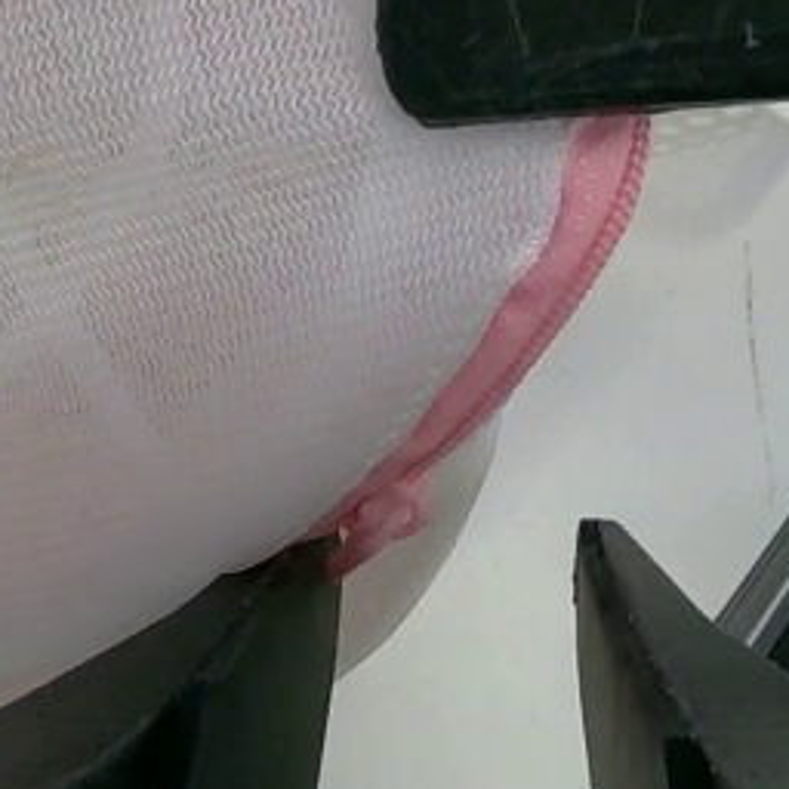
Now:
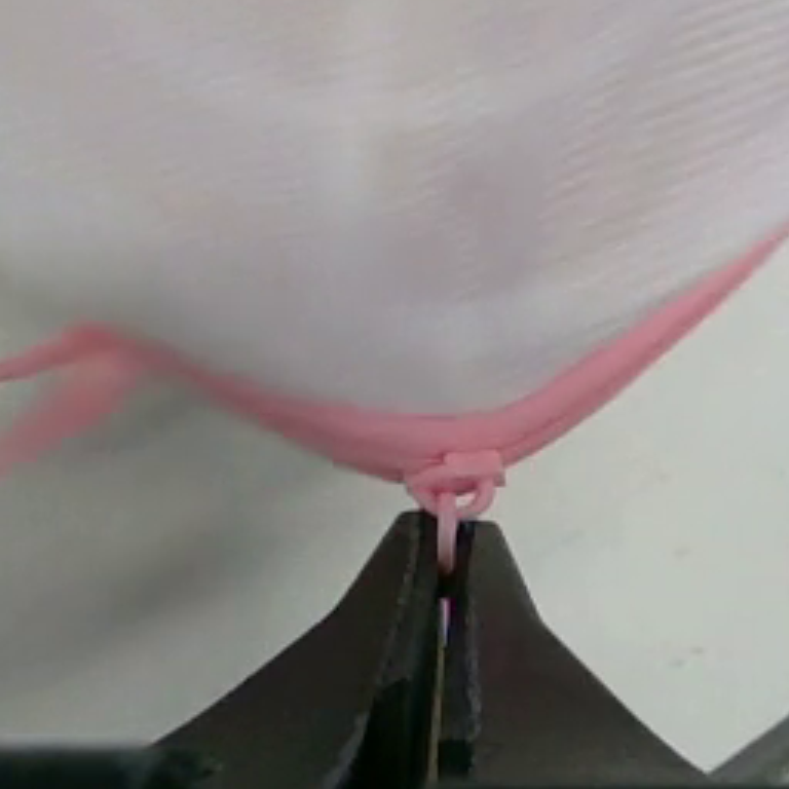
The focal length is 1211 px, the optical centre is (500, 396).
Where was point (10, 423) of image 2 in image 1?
out of view
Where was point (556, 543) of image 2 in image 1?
out of view
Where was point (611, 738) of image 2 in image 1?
on the gripper
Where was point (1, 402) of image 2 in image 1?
out of view
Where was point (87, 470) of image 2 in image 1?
out of view
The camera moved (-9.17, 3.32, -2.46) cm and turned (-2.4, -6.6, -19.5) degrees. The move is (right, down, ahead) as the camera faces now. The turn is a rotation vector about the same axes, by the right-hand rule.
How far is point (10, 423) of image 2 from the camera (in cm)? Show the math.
In image 1: out of view, so can't triangulate
Depth by eye ≈ 21.3 cm
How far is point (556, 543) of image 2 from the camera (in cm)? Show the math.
In image 1: out of view, so can't triangulate
Depth by eye ≈ 28.9 cm
